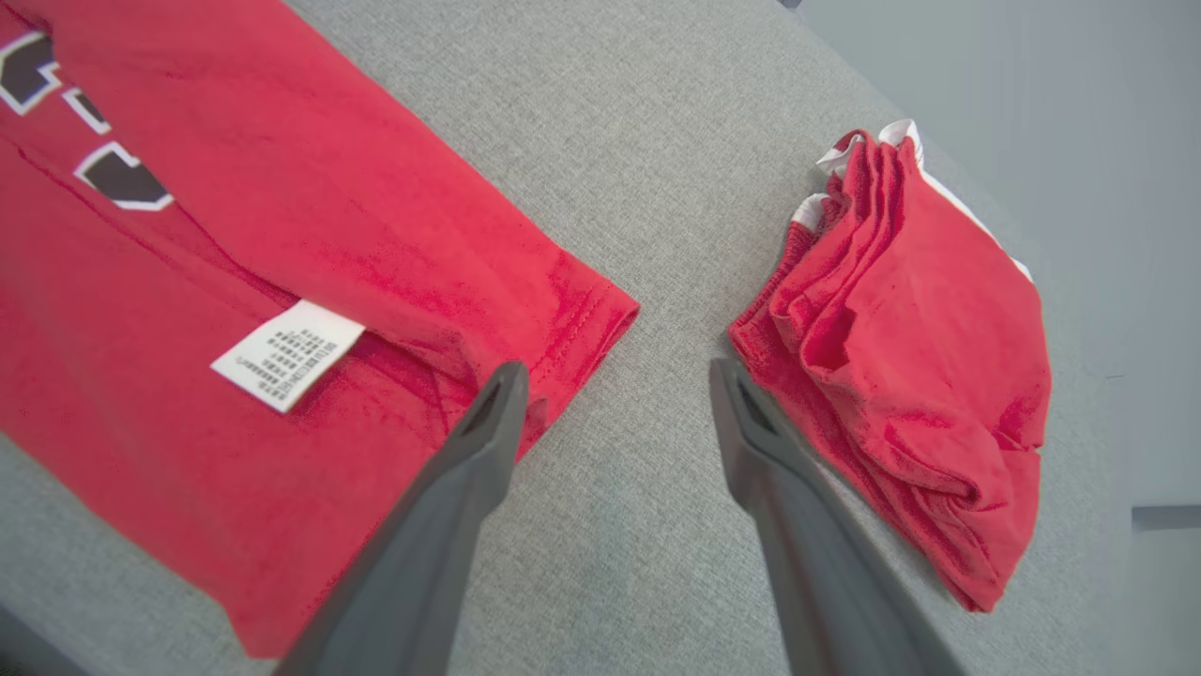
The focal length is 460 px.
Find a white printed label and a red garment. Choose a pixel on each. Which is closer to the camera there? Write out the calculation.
White printed label: at (281, 358), depth ≈ 12.7 cm
Red garment: at (889, 341), depth ≈ 17.4 cm
Compare the depths: 12.7 < 17.4
Answer: white printed label
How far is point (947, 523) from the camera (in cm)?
17.2
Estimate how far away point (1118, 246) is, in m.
0.516
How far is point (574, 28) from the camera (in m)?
0.220
